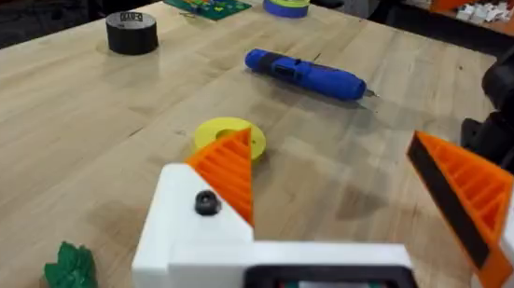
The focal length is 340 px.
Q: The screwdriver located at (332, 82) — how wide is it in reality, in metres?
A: approx. 0.041 m
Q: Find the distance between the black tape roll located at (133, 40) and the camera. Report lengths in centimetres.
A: approx. 58.2 cm
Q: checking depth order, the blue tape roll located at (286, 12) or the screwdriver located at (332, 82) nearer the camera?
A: the screwdriver
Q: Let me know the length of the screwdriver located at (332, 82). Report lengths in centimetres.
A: approx. 23.2 cm
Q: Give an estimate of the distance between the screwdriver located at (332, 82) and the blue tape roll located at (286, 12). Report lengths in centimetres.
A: approx. 38.9 cm
